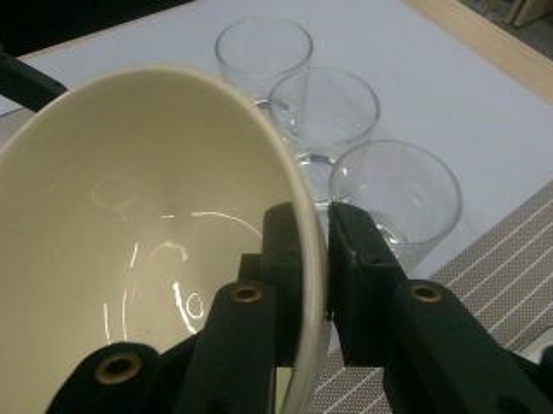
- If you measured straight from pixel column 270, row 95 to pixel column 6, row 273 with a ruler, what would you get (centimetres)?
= 19
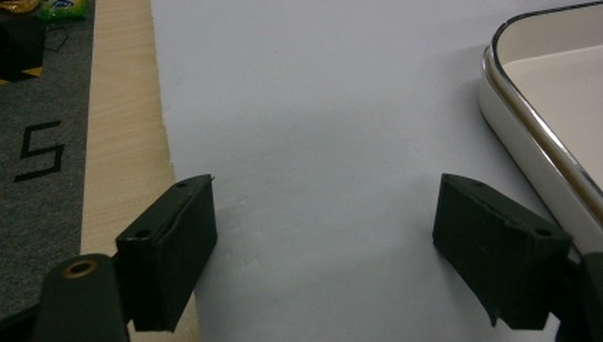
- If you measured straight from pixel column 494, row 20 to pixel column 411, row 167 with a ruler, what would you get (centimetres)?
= 11
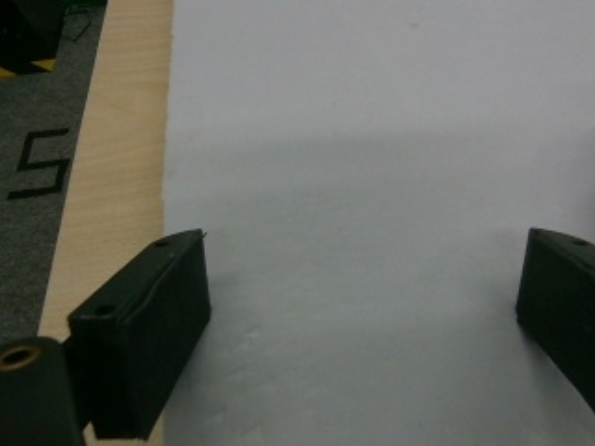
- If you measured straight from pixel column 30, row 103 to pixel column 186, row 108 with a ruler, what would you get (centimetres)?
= 117
